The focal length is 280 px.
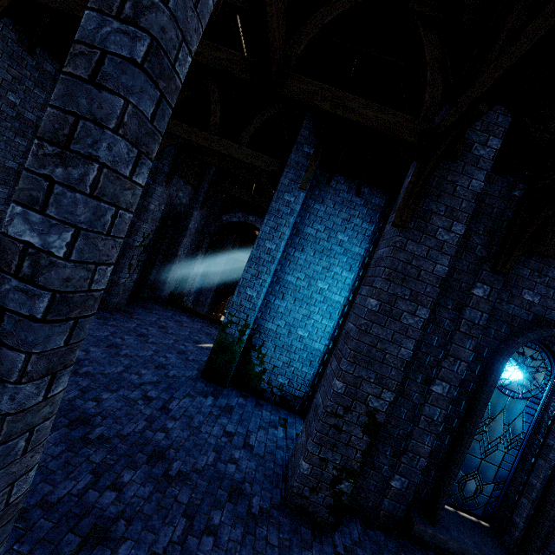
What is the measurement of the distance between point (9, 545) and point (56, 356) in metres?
2.91

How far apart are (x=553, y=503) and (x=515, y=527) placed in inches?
33.6

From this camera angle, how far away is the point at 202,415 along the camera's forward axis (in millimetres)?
6500

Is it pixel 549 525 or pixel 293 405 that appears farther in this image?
pixel 293 405

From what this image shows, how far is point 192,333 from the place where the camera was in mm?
11695

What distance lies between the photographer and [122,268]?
10289 mm

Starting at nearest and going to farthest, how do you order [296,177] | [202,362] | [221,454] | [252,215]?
[221,454] < [296,177] < [202,362] < [252,215]

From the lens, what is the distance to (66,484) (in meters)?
3.79

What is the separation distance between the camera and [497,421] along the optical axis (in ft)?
18.1

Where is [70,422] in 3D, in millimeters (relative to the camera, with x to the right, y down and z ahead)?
(-3587, 2519, 4812)

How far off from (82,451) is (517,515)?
307 inches

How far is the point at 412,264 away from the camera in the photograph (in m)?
4.75

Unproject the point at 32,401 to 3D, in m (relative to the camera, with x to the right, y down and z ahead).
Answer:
(-1.60, 0.81, 1.81)

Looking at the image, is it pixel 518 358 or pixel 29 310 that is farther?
pixel 518 358

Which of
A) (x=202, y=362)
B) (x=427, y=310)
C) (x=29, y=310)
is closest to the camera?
(x=29, y=310)

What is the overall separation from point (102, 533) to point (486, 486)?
22.1 feet

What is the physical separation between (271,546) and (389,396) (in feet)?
9.39

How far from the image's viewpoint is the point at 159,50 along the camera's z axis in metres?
1.71

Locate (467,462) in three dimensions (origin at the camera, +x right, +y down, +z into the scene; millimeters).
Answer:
(3816, 3711, 5562)

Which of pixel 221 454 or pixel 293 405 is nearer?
pixel 221 454

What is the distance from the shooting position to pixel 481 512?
18.2 feet

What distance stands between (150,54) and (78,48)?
0.41 metres

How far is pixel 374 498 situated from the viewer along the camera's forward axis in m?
5.27
